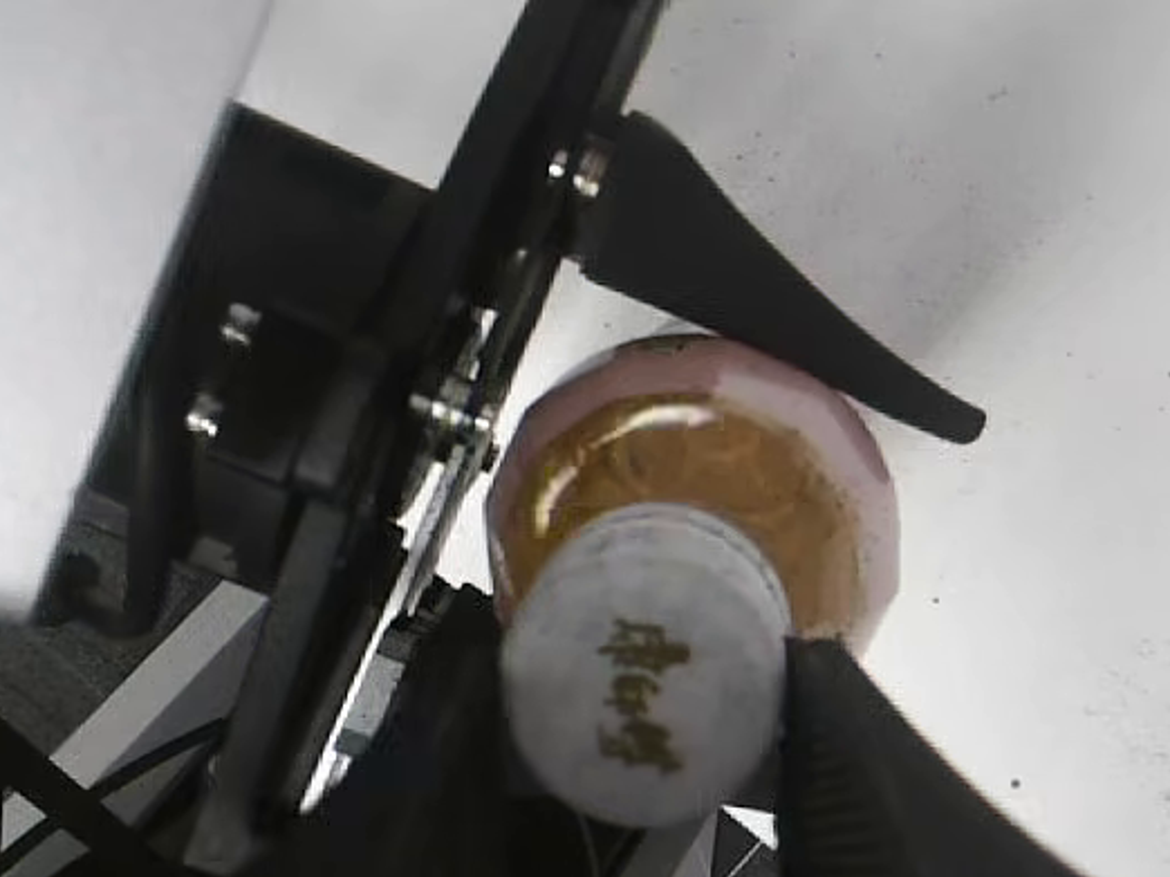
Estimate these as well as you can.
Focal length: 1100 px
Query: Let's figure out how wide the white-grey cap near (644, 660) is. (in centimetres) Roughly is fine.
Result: About 3 centimetres.
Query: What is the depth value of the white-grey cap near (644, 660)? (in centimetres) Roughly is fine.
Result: About 11 centimetres.
